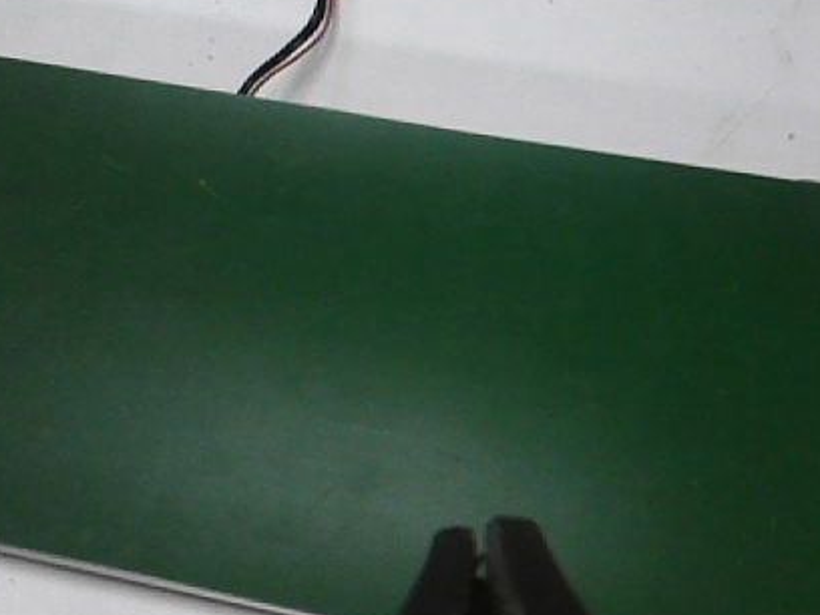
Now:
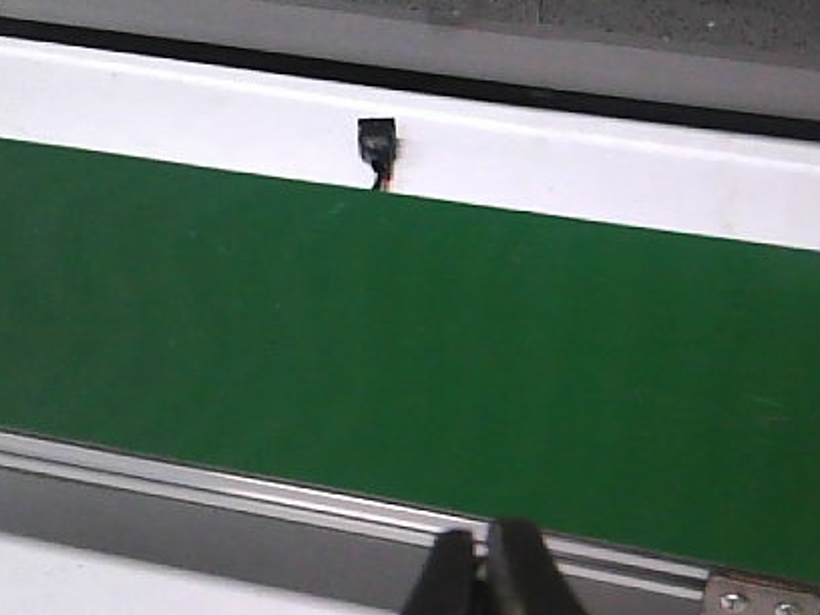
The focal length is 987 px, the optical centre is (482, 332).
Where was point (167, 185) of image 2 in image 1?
[23, 98]
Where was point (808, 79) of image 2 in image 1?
out of view
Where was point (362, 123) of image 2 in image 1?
out of view
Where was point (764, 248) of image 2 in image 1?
out of view
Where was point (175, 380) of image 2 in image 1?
[61, 432]
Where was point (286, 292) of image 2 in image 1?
[191, 283]
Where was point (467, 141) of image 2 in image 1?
out of view
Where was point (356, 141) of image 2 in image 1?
out of view
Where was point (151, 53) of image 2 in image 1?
out of view
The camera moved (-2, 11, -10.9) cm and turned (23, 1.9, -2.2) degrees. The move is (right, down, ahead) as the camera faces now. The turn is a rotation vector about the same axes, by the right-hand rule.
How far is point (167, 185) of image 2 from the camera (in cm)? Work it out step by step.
In image 1: (23, 98)
Lens distortion: small
Corrected for the turn = (23, 98) rotated by (-23, -1.9, 2.2) degrees = (-8, 481)
Shift in y = 481 - 185 = 296 px
Pixels from centre = 481 - 332 = 149 px
Depth = (focal length × move down - pixels from centre × move ahead) / shift = (987 × 11 - 149 × (-10.9)) / 296 = (10857 - (-1624.1)) / 296 = 12481.1 / 296 = 42.2 cm
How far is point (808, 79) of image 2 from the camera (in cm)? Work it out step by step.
In image 1: out of view, so can't triangulate
Depth by eye ≈ 53.0 cm
